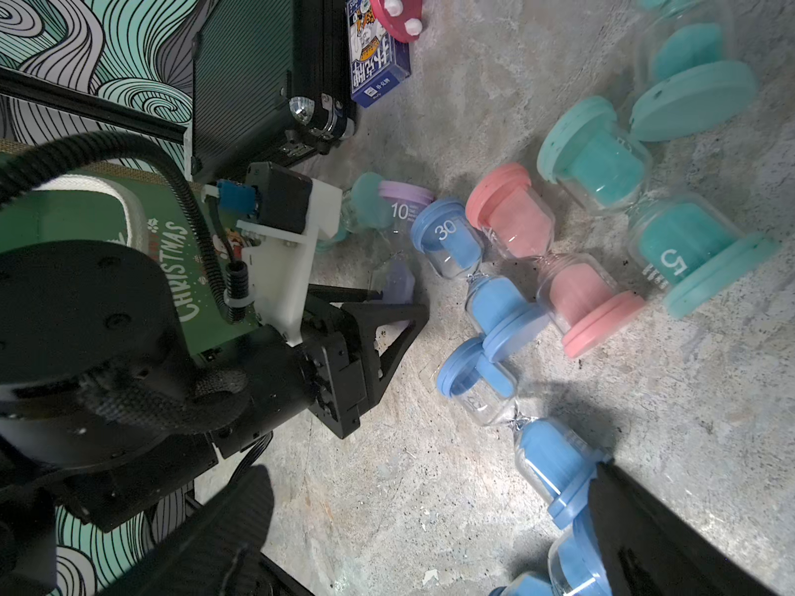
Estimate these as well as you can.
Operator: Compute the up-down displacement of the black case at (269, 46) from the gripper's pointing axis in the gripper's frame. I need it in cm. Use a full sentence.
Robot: To bring the jaws onto the black case vertically in the wrist view, the gripper should travel 14.5 cm up.
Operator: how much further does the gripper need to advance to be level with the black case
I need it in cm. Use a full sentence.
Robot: Along where the gripper points, the separation between its tips and the black case is 33.1 cm.
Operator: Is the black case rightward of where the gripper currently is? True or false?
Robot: false
